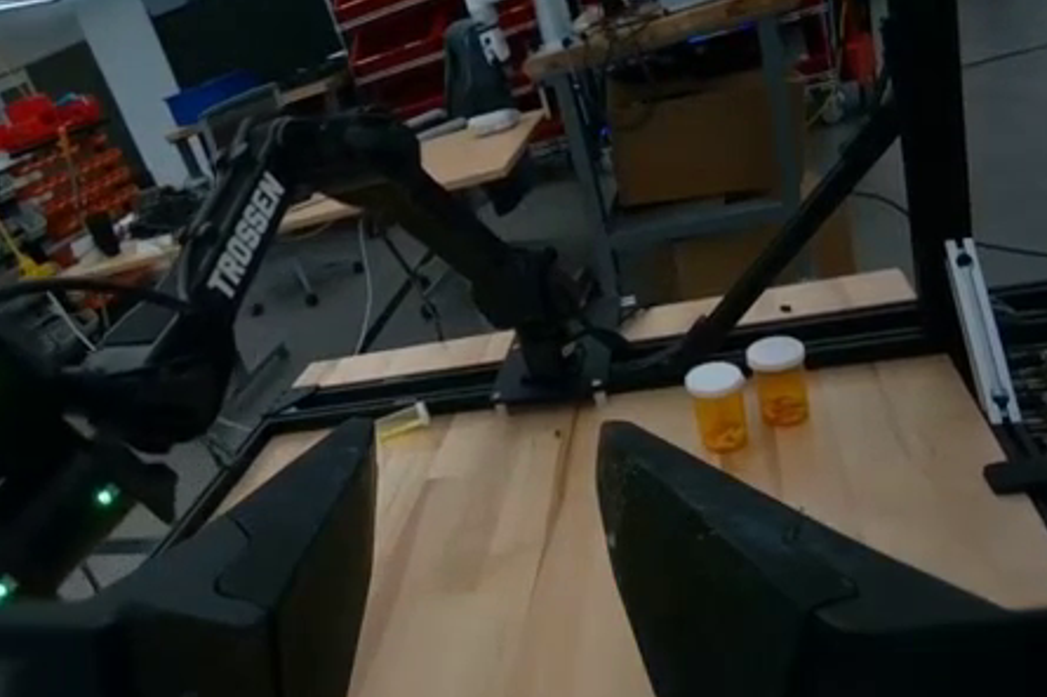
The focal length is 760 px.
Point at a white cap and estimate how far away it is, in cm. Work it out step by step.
Pixel: (714, 380)
Endpoints: (685, 380), (744, 380)
Size in the image = 744 - 685 = 59 px
Actual size ~ 4.8 cm
Depth = focal length * actual size / size in the image = 760 * 4.8 / 59 = 61.8 cm
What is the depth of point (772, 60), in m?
2.18
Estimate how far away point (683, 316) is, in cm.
87.8
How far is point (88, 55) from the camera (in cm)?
513.3
